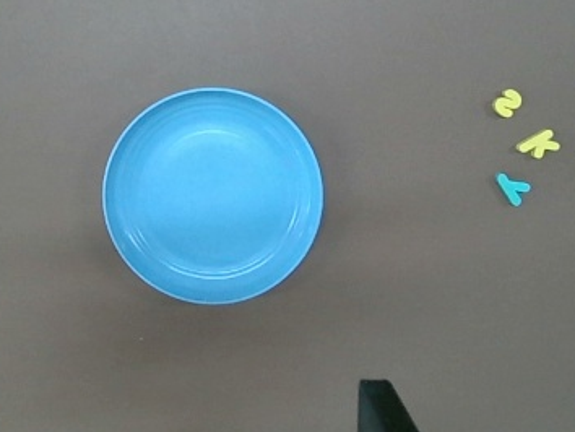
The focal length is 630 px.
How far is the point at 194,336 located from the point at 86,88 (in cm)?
25.7

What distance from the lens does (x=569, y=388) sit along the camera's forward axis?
662 millimetres

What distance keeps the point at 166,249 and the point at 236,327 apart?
0.338ft

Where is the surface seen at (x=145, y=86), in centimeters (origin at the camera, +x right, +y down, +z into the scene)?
(-13.0, -11.8, 55.8)

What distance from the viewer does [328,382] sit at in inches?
25.05

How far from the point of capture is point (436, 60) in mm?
581

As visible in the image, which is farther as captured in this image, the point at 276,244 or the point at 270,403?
the point at 270,403

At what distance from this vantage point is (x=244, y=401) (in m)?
0.63

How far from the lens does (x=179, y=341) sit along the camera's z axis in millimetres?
613

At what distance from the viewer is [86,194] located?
0.57 metres

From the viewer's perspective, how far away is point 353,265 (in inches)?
24.18

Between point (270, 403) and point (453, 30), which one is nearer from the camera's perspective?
point (453, 30)

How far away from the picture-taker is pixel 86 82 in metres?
0.55

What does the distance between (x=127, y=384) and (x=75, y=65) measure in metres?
0.31

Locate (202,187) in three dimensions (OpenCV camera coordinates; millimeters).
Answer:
(-79, -26, 577)

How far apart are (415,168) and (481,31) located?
137 millimetres

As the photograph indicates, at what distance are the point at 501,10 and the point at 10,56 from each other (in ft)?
1.47

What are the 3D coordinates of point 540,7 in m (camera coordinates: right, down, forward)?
(0.228, -0.189, 0.581)

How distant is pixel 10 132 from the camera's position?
0.55 m

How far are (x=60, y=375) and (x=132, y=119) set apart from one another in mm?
261

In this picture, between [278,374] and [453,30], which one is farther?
[278,374]
